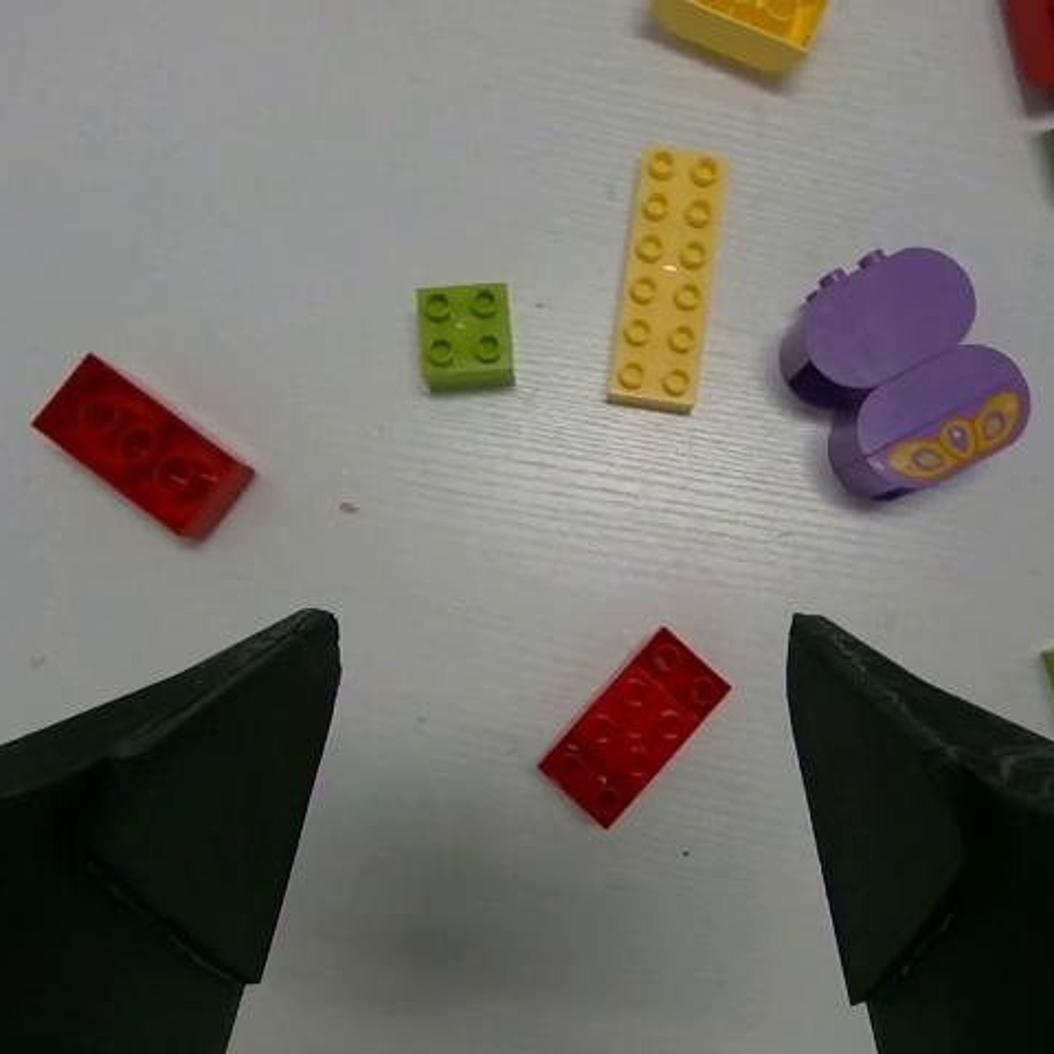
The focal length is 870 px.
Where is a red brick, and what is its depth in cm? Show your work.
Pixel: (635, 725)
Opposite edges: (572, 798), (696, 656)
Size in the image = √((696 - 572)² + (798 - 656)²) = 189 px
Real size ≈ 6.3 cm
Depth = focal length · real size / size in the image = 870 · 6.3 / 189 = 29.0 cm
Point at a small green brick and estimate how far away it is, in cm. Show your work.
Pixel: (466, 334)
Opposite edges: (462, 287), (468, 390)
Size in the image = √((468 - 462)² + (390 - 287)²) = 103 px
Real size ≈ 3.5 cm
Depth = focal length · real size / size in the image = 870 · 3.5 / 103 = 29.6 cm
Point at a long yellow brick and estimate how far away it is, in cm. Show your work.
Pixel: (668, 277)
Opposite edges: (650, 406), (686, 152)
Size in the image = √((686 - 650)² + (406 - 152)²) = 257 px
Real size ≈ 9.8 cm
Depth = focal length · real size / size in the image = 870 · 9.8 / 257 = 33.2 cm
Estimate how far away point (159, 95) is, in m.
0.322
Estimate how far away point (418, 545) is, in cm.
31.0
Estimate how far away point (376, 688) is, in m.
0.304
